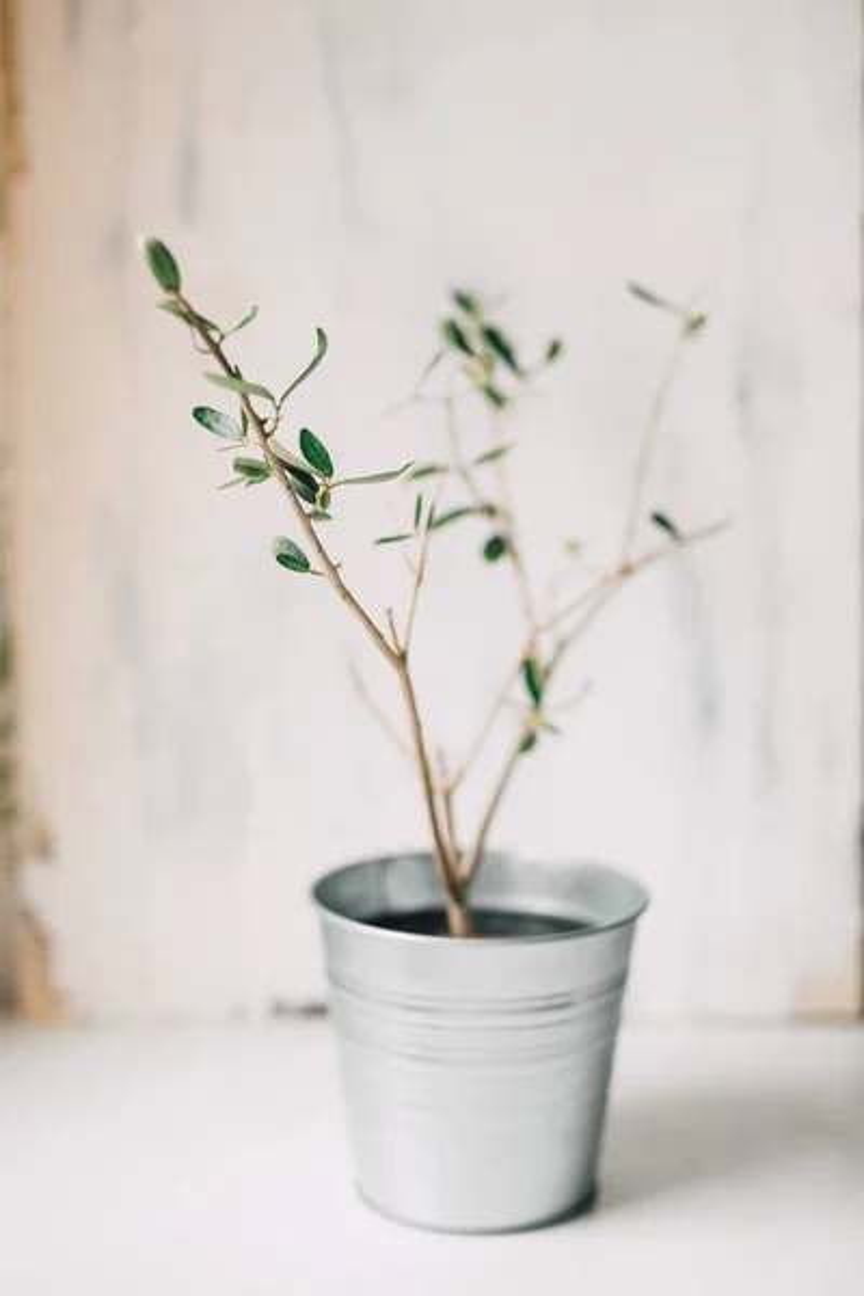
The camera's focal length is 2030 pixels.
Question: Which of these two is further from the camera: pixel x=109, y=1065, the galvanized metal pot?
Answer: Pixel x=109, y=1065.

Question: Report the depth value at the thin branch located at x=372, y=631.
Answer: 0.735 metres.

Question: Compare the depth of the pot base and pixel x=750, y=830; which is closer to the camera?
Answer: The pot base.

